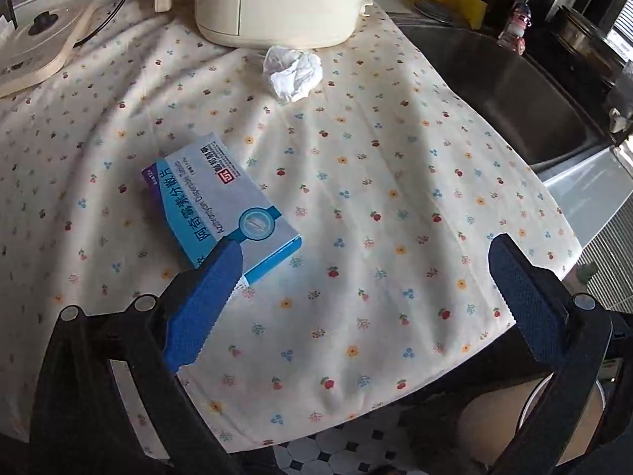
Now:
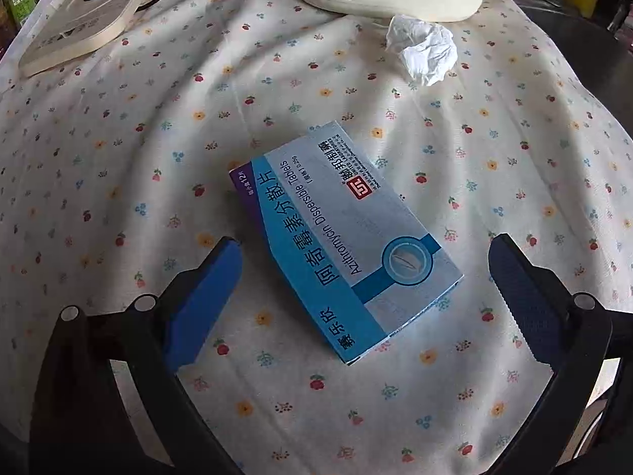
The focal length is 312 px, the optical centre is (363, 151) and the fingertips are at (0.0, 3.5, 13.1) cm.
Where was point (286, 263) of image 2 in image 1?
[177, 229]
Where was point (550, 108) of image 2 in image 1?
[403, 111]
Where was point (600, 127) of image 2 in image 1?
[458, 123]
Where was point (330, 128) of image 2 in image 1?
[210, 137]
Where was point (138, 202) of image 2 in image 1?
[80, 198]
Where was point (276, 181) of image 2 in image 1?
[172, 175]
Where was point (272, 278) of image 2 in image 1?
[172, 245]
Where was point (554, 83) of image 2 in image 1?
[410, 90]
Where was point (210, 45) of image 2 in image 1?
[130, 78]
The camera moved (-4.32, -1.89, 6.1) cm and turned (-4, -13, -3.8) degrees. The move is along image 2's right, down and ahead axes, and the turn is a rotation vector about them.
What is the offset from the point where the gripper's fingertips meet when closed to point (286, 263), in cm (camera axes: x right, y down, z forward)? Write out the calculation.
In image 1: (177, 229)
Lens distortion: large, but it mostly cancels out here
With the camera's turn undone = (177, 229) rotated by (4, 13, 3.8) degrees = (261, 191)
Parallax in y = 191 − 263 = -72 px
Pixels from centre = 191 − 151 = 40 px
Depth = (focal length × move down − pixels from centre × move ahead) / parallax = (312 × (-1.89) − 40 × 6.1) / (-72) = (-589.68 − 244) / (-72) = -833.68 / (-72) = 11.6 cm
Right of the camera ≈ -3.1 cm
Down from the camera ≈ 4.5 cm
Offset = (right, down, depth) − fingertips = (-3.1, 4.5, 11.6) − (0.0, 3.5, 13.1) = (-3.1, 1.0, -1.5) cm
Would the fingertips close on that exact spot? maybe
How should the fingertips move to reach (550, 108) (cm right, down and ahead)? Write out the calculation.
In image 1: (403, 111)
Lens distortion: too large to triangulate
Depth by eye ≈ 21.6 cm
Right of the camera ≈ 15.1 cm
Down from the camera ≈ -3.5 cm
Offset = (right, down, depth) − fingertips = (15.1, -3.5, 21.6) − (0.0, 3.5, 13.1) = (15.1, -7.0, 8.5) cm
Would the fingertips close on that exact spot? no
